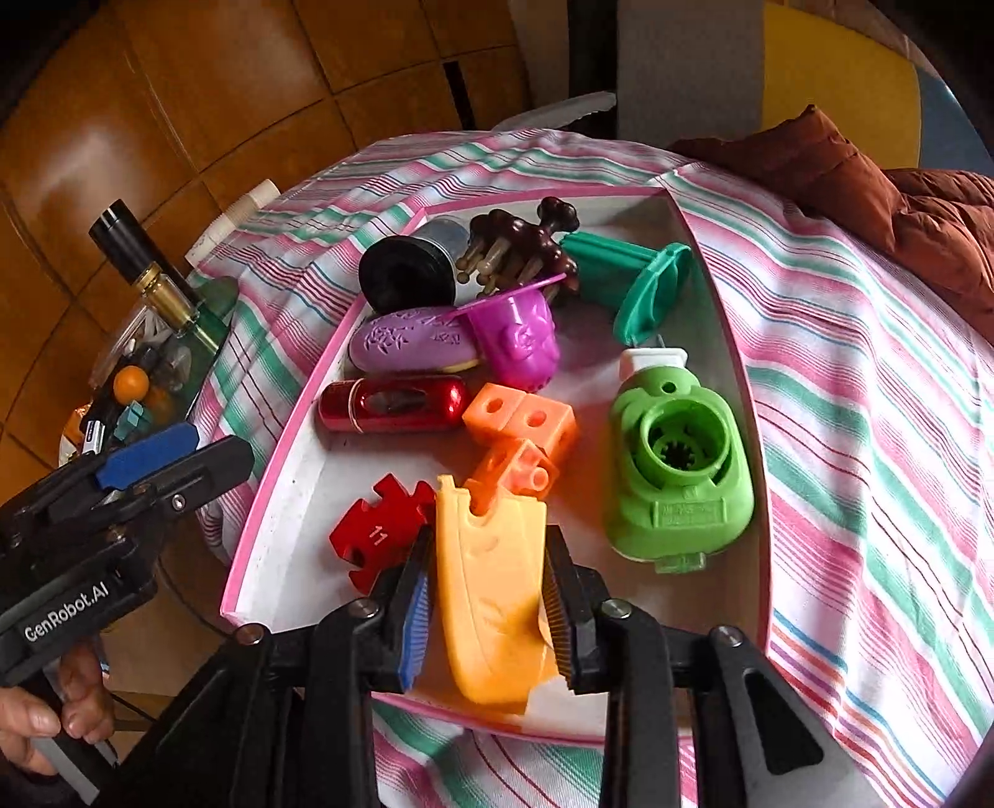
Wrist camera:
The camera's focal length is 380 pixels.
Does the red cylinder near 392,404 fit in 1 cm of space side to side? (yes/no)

No

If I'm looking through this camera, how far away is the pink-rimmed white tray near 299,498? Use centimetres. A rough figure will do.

16 cm

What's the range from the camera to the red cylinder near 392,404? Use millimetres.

158 mm

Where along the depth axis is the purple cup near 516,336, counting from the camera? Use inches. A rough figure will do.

6 in

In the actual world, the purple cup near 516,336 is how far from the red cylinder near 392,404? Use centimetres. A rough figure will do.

6 cm

